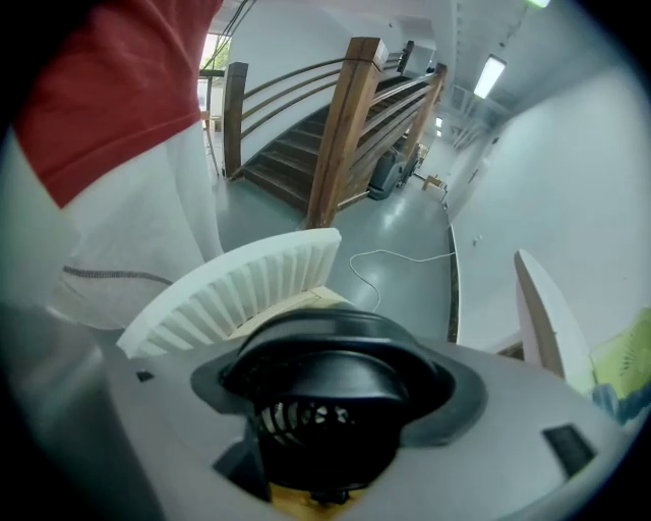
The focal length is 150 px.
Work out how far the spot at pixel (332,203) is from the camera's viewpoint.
Roughly 101.0 centimetres.
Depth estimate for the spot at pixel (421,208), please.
I'd estimate 236.3 centimetres.
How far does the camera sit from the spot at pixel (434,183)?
It's about 390.3 centimetres away.
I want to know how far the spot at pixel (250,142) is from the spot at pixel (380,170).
Looks like 162.1 centimetres.
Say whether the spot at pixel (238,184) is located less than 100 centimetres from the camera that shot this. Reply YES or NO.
NO
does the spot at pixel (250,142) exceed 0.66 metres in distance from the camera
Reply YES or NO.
YES
